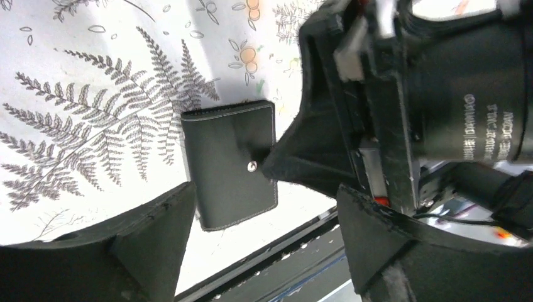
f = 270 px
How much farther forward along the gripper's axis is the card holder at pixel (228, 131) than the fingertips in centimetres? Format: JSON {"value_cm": 6.5}
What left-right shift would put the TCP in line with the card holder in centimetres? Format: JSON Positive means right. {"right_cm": -2.8}
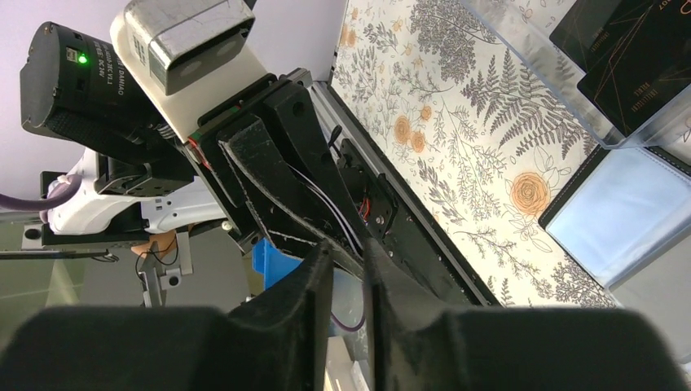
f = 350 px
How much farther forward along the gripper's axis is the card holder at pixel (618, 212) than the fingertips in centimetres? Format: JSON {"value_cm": 7.3}
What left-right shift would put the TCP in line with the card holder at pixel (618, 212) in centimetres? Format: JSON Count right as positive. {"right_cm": 19.6}
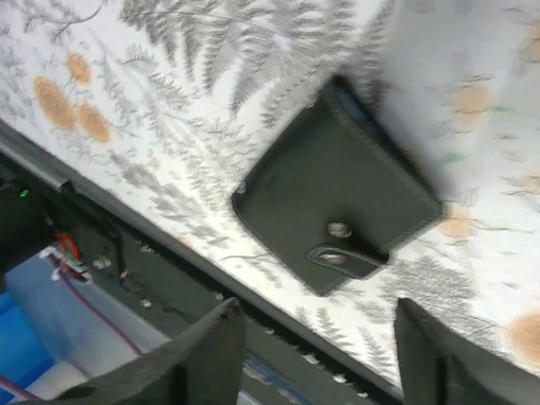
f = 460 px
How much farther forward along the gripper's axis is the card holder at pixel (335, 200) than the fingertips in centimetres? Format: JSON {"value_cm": 7.9}
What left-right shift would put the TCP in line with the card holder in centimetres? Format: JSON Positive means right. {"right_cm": 0.7}
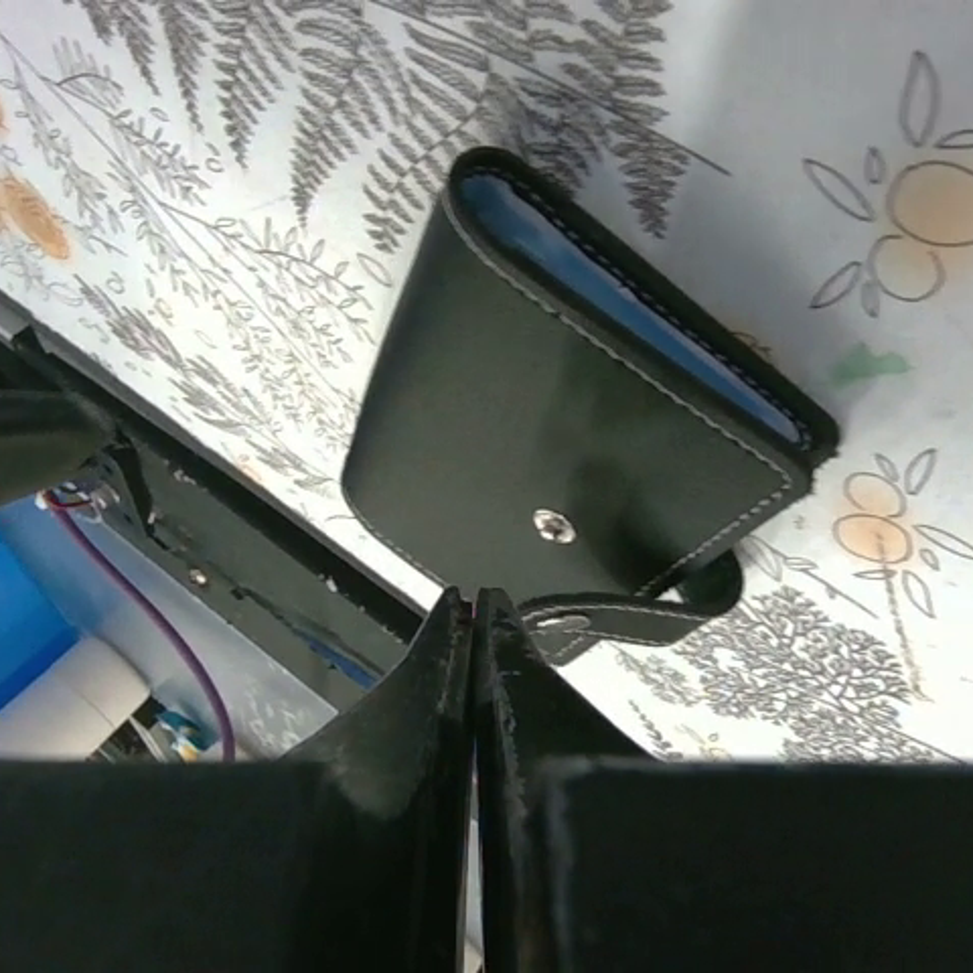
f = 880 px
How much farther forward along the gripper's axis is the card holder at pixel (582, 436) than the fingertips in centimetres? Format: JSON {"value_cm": 2.3}
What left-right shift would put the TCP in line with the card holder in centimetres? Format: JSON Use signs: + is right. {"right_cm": 1.8}
